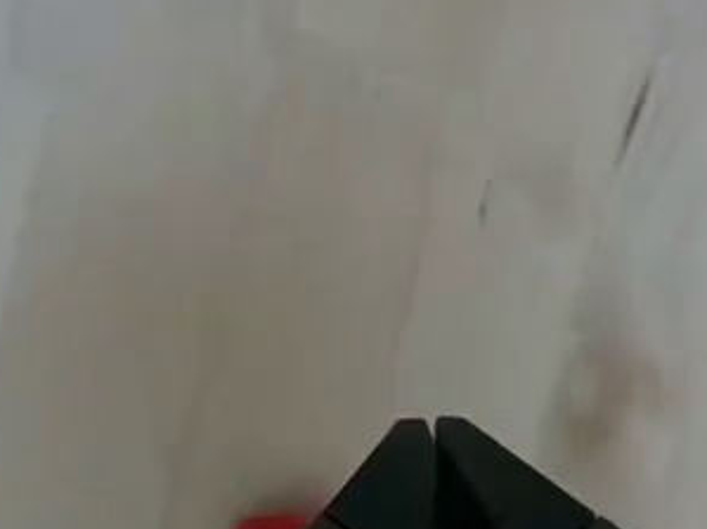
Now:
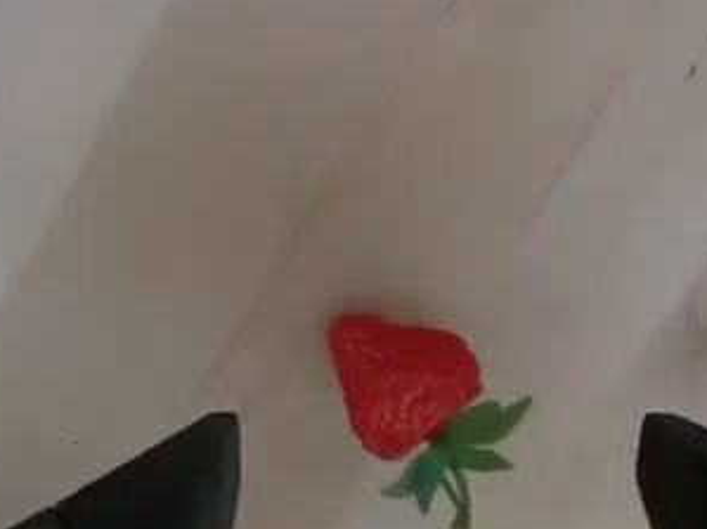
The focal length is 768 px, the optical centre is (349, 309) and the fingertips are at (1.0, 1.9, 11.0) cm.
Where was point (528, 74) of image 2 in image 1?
[339, 252]
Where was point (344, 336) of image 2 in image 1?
out of view
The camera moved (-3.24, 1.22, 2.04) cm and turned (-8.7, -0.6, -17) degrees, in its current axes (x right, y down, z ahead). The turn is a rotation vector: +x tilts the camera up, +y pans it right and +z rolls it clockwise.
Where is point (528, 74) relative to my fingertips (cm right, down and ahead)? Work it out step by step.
Same point in image 1: (339, 252)
Lens distortion: small
Corrected for the turn = (339, 252) rotated by (8.7, 0.6, 17) degrees = (382, 135)
Parallax in x = 382 - 528 = -146 px
Pixels from centre = 382 - 349 = 33 px
Depth = (focal length * move right - pixels from centre * move ahead) / parallax = (768 * (-3.24) - 33 * 2.04) / (-146) = (-2488.32 - 67.32) / (-146) = -2555.64 / (-146) = 17.5 cm
Right of the camera = (x - centre x) * depth / focal length = (528 - 349) * 17.5 / 768 = 4.1 cm
Down from the camera = (y - centre y) * depth / focal length = (74 - 309) * 17.5 / 768 = -5.4 cm
Offset = (right, down, depth) - fingertips = (4.1, -5.4, 17.5) - (1.0, 1.9, 11.0) = (3.1, -7.3, 6.5) cm
Would closing now pinch that exact spot? no
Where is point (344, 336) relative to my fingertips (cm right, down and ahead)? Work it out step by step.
Same point in image 1: out of view, so can't triangulate
Depth ≈ 16.8 cm
Right of the camera = (x - centre x) * depth / focal length = (344 - 349) * 16.8 / 768 = -0.1 cm
Down from the camera = (y - centre y) * depth / focal length = (336 - 309) * 16.8 / 768 = 0.6 cm
Offset = (right, down, depth) - fingertips = (-0.1, 0.6, 16.8) - (1.0, 1.9, 11.0) = (-1.1, -1.3, 5.8) cm
Would closing now pinch that exact spot? no
